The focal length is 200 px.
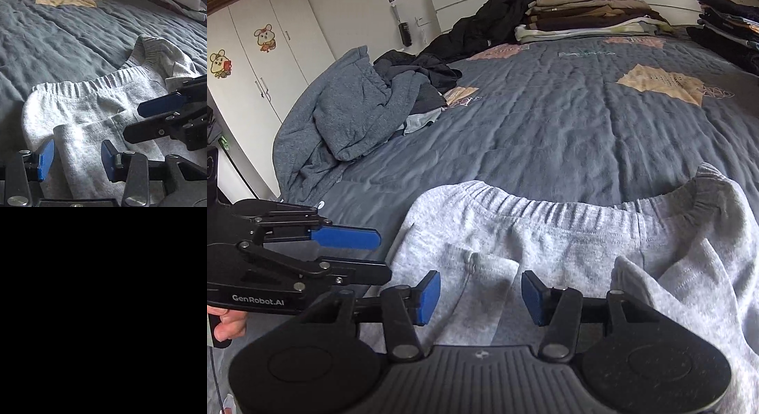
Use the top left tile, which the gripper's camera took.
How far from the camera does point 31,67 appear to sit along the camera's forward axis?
289 millimetres

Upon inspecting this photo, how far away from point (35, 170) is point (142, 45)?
343mm

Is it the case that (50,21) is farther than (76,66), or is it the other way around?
(50,21)

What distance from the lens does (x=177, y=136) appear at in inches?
6.23

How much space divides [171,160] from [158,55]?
29.7 cm

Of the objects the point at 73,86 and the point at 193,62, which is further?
the point at 193,62

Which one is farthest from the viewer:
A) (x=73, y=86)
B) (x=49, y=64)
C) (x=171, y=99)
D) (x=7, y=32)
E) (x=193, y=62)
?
(x=193, y=62)

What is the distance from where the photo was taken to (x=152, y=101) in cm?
20.9

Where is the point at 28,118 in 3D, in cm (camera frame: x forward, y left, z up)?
(19.1, 7.4, -1.5)

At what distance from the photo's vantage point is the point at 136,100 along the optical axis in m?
0.276

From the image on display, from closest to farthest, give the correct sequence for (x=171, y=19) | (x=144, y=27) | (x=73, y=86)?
(x=73, y=86) → (x=144, y=27) → (x=171, y=19)

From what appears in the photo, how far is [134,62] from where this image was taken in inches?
13.83

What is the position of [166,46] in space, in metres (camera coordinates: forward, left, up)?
(0.347, -0.118, 0.102)

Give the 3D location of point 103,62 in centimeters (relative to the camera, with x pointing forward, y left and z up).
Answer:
(33.9, -0.1, 7.0)

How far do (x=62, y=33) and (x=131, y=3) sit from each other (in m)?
0.348

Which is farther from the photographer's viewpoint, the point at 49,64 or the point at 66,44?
the point at 66,44

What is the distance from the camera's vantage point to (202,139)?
138 millimetres

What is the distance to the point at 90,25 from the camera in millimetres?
440

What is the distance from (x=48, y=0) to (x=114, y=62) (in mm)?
355

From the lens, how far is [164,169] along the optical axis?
0.091 metres

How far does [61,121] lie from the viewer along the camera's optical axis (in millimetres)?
215

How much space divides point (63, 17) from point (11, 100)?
29.3cm

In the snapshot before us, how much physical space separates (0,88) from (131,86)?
0.597ft
